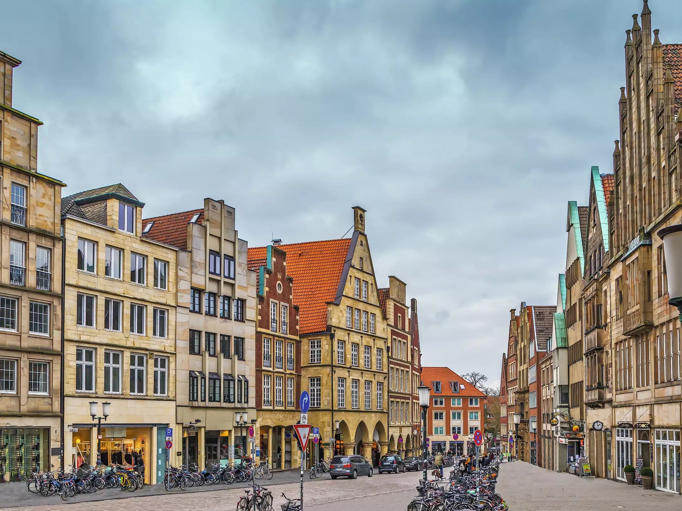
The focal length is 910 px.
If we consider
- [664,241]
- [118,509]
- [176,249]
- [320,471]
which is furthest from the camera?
[320,471]

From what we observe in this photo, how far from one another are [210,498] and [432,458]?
3163cm

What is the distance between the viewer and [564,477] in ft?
163

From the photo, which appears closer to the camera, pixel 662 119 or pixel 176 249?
pixel 662 119

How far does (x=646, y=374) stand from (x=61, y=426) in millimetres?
25827

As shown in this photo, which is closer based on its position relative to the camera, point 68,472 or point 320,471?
point 68,472

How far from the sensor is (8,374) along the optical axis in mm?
38744

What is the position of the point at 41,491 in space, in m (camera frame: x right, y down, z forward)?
(-11.53, 9.10, 35.33)

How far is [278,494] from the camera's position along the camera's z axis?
3743cm

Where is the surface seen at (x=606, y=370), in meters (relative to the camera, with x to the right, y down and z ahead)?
(13.87, 6.04, 47.20)

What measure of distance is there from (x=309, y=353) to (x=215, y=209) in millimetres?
19202

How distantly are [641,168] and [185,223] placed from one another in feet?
87.1

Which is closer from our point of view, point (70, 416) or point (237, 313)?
point (70, 416)

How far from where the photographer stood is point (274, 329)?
207 ft

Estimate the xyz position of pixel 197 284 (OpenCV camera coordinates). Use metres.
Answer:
(-8.21, 1.66, 52.37)

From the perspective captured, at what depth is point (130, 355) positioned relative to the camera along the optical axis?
46781 mm

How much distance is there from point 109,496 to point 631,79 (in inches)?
1155

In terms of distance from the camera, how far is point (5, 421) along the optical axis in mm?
38084

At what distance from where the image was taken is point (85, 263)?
43.9 meters

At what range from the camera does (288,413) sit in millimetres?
63907

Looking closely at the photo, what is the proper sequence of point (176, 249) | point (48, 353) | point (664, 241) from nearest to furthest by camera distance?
point (664, 241), point (48, 353), point (176, 249)

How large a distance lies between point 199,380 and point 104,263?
10.4 metres

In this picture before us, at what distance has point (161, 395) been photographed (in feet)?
160
